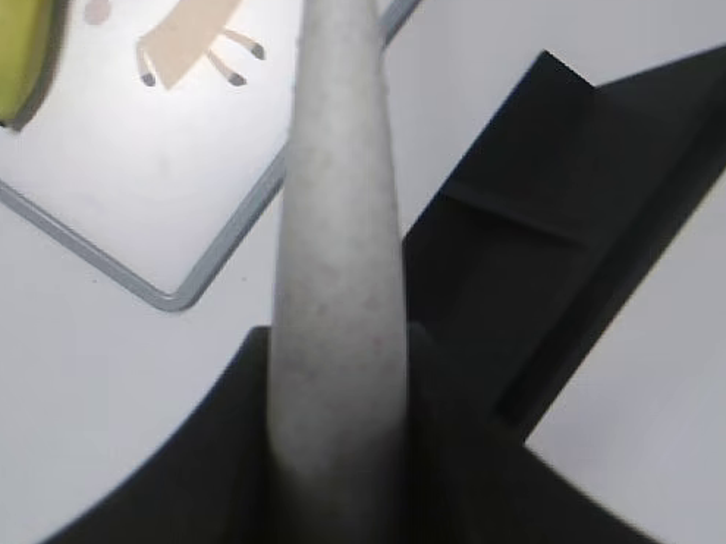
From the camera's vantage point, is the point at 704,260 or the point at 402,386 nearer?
the point at 402,386

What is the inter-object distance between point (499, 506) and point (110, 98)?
11.26 inches

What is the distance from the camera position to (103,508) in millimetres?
72

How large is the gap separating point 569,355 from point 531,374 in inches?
0.50

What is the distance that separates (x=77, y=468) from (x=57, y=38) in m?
0.194

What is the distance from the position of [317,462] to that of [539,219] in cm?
18.9

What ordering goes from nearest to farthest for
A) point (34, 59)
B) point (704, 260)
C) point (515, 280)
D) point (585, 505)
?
point (585, 505) → point (515, 280) → point (34, 59) → point (704, 260)

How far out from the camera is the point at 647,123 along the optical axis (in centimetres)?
24.1

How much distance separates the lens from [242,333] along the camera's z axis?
33.5 centimetres

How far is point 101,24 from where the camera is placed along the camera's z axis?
0.305 meters

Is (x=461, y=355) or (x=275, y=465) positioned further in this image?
(x=461, y=355)

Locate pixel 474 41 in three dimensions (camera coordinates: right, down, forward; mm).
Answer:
(51, -105, 325)

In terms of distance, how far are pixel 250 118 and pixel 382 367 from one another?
0.825ft

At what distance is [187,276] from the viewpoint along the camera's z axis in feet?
1.060

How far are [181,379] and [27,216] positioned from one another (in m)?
0.100

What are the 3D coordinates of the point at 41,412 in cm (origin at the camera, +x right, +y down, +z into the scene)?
(-14.7, 6.4, 33.2)

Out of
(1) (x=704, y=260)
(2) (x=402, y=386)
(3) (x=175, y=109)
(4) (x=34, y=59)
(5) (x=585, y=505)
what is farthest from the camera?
(1) (x=704, y=260)

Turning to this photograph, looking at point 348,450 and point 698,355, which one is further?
point 698,355

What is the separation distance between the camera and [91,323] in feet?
1.077

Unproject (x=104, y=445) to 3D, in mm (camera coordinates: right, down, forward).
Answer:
(-119, 80, 336)

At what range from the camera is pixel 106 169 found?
1.031 ft

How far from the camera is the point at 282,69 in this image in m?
0.314

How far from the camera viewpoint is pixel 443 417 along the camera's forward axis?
3.50 inches
